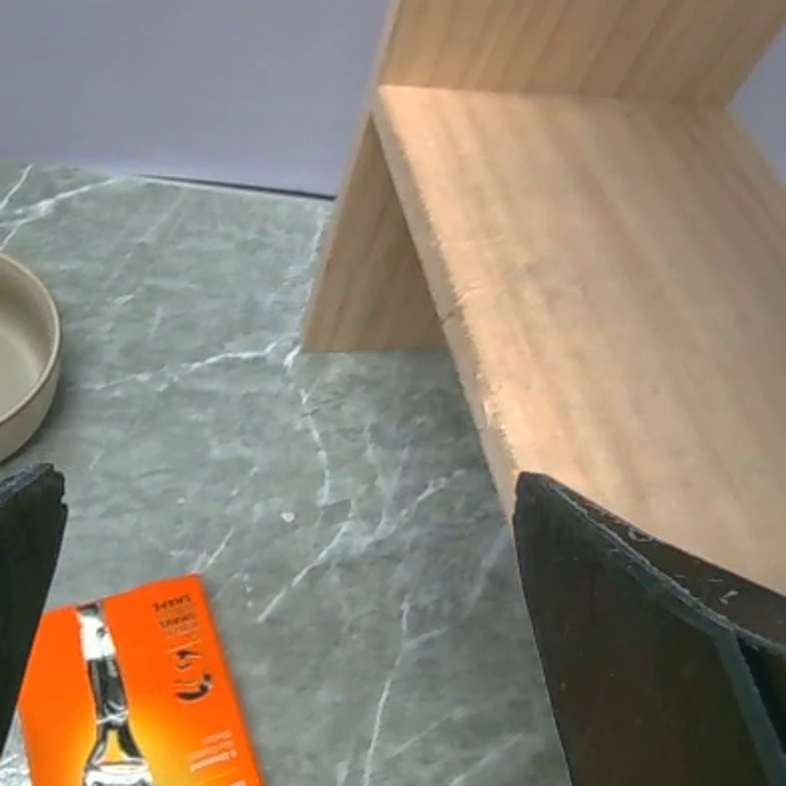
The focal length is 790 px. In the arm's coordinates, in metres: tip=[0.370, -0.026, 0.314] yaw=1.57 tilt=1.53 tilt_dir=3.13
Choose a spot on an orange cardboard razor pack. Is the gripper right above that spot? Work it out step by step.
Orange cardboard razor pack: pixel (145, 774)
Where the gripper would land: (192, 779)
Error right in the picture ≈ -0.022 m
Error up in the picture ≈ 0.001 m
Picture right, in the arm's axes = (cos(yaw), sin(yaw)) = (cos(1.57), sin(1.57)) = (0.001, 1.000)
Picture up, in the arm's axes = (-sin(yaw), cos(yaw)) = (-1.000, 0.001)
Move = error right × picture right + error up × picture up = -0.022 × (0.001, 1.000) + 0.001 × (-1.000, 0.001) = (-0.001, -0.022) m
New position = tip + move = (0.370, -0.026) + (-0.001, -0.022) = (0.369, -0.048) m
Distance to move = √((-0.001)² + (-0.022)²) = 0.022 m
Lined up (within 0.02 m)? 0.022 ≥ 0.02, so no
